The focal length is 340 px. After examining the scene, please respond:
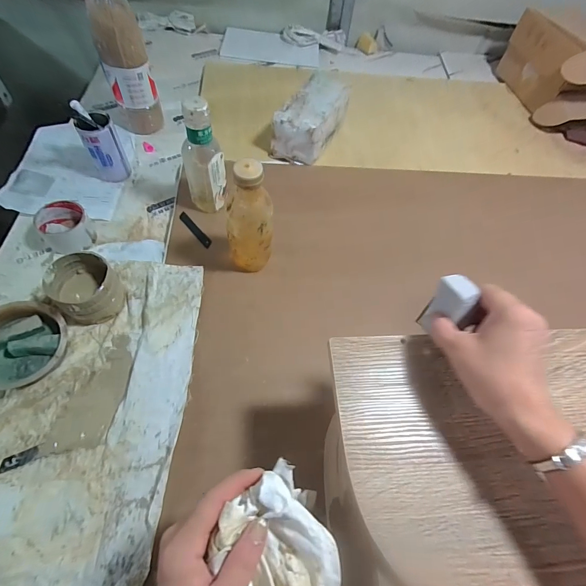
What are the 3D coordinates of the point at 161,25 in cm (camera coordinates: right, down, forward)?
(-39.4, -80.1, 101.5)

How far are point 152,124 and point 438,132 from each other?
710mm

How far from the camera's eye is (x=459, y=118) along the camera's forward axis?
36.00 inches

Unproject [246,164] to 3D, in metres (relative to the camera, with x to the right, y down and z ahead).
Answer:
(-0.059, -0.164, 0.434)

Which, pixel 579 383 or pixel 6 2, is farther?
pixel 6 2

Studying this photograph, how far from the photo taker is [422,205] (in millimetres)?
748

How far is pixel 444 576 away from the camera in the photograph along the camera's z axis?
10.07 inches

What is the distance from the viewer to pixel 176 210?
0.658 m

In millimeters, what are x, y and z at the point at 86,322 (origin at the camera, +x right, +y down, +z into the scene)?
(-325, 46, 534)

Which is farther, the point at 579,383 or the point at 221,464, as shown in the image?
the point at 221,464

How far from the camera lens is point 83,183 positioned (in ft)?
2.271

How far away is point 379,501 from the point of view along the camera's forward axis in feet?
0.910

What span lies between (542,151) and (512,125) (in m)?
0.114

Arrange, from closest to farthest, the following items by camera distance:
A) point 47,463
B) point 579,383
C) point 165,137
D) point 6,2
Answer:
1. point 579,383
2. point 47,463
3. point 165,137
4. point 6,2

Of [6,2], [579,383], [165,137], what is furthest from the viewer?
[6,2]

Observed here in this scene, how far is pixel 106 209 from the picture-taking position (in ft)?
2.163

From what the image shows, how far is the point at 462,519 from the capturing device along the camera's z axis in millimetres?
273

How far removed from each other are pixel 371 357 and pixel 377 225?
0.489 m

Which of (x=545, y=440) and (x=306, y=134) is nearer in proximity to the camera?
(x=545, y=440)

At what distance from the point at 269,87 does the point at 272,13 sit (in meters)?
0.286

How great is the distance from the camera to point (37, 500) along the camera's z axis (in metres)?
0.417

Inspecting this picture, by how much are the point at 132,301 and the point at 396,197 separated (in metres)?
0.580

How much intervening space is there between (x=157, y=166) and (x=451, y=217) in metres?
0.648
